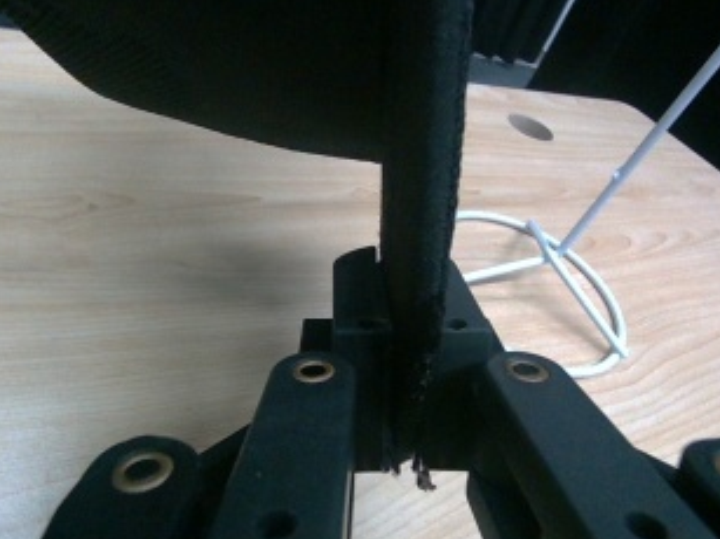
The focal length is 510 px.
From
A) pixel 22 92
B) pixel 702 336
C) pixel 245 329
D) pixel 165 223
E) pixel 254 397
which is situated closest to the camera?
pixel 254 397

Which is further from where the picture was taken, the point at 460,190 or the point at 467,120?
the point at 467,120

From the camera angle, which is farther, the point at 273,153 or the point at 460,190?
the point at 460,190

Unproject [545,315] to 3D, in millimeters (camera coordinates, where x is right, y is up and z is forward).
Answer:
(112, -28, 312)

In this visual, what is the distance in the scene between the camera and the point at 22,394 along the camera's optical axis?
0.605ft

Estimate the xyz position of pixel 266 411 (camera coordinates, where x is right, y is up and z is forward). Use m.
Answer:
(-0.012, -0.018, 0.065)

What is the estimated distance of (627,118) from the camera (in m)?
0.643

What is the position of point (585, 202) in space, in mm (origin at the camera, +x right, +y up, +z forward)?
(190, 57, 438)

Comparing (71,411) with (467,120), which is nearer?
(71,411)

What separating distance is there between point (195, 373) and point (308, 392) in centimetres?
16.0

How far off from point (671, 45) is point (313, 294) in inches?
44.40

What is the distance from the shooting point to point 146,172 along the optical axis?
0.962 feet

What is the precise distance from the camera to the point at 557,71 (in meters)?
1.390

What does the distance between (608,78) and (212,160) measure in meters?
1.179

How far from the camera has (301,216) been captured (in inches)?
12.13

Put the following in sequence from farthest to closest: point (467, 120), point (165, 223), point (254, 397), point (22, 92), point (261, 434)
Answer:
point (467, 120)
point (22, 92)
point (165, 223)
point (254, 397)
point (261, 434)

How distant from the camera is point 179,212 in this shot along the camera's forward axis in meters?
0.279

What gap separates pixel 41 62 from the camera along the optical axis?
0.342 m

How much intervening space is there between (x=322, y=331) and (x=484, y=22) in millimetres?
2768

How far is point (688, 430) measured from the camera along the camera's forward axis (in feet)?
0.923

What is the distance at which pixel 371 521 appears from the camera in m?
0.191

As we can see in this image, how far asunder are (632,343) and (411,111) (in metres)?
0.307

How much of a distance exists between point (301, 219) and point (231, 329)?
0.315 ft
